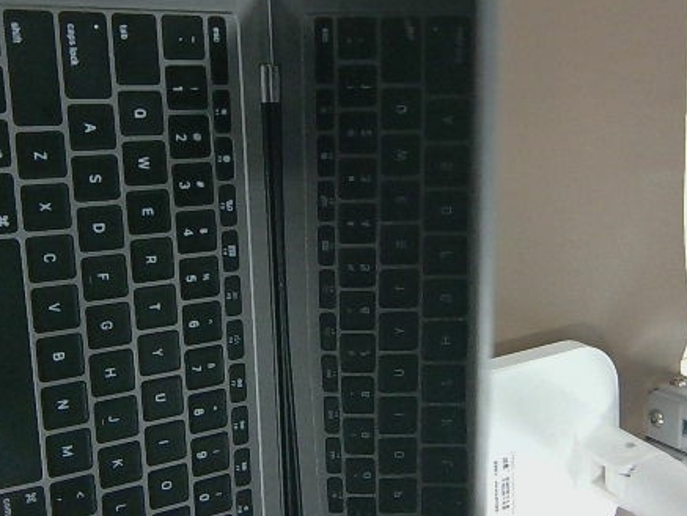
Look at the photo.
(1) Which of the spot at (329, 13) and the spot at (642, 368) is the camera farther from? Answer in JSON.
Solution: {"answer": "spot at (642, 368)"}
(2) Need to know the nearer one: the spot at (612, 16) or the spot at (235, 244). Answer in JSON.
Solution: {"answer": "spot at (235, 244)"}
(3) How far apart, point to point, are the spot at (153, 214) and the spot at (329, 13)? I need it in centimeters. Answer in JSON.
Solution: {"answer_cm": 10.7}
(4) Of the spot at (591, 41) and the spot at (153, 214), is the latter farther from the camera? Answer in JSON.
Solution: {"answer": false}
